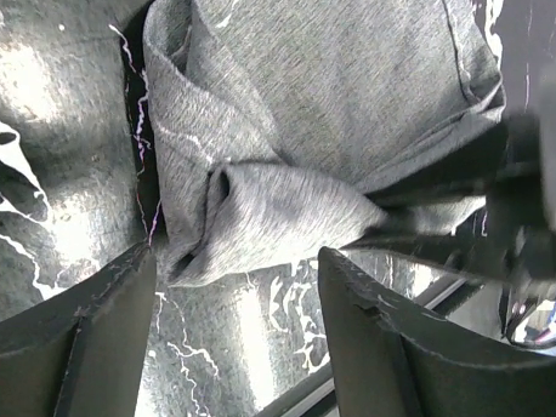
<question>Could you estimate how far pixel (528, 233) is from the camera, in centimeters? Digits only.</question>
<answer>17.0</answer>
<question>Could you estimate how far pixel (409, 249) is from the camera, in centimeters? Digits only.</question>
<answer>22.6</answer>
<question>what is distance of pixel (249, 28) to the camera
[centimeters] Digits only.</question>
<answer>21.1</answer>
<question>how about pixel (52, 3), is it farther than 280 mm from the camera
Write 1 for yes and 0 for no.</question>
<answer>0</answer>
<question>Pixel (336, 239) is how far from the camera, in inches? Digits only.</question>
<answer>9.2</answer>
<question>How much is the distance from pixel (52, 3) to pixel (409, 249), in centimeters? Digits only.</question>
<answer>18.0</answer>
